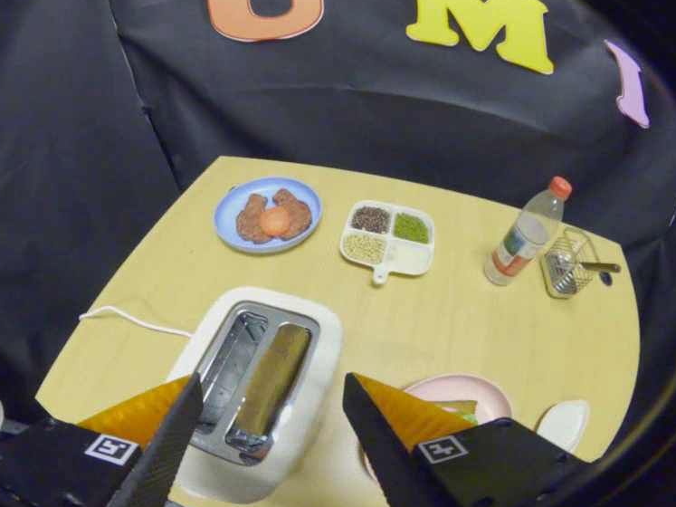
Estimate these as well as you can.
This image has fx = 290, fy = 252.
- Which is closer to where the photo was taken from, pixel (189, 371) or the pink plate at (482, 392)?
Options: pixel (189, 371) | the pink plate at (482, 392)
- pixel (189, 371)
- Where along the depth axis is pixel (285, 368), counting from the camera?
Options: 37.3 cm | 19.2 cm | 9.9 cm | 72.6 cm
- 19.2 cm
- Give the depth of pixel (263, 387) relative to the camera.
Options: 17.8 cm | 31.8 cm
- 17.8 cm
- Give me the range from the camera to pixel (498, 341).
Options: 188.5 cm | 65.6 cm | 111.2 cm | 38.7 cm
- 38.7 cm
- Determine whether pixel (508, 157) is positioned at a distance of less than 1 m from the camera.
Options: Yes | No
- Yes
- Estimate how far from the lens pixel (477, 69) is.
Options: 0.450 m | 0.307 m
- 0.450 m
